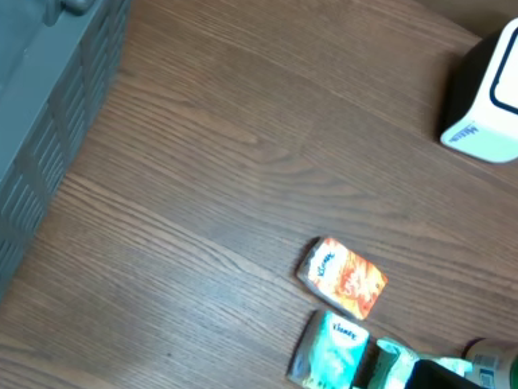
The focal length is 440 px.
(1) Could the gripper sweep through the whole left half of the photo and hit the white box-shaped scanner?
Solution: no
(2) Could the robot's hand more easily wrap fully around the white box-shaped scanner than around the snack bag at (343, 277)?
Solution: no
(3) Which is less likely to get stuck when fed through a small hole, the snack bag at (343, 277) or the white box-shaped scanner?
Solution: the snack bag
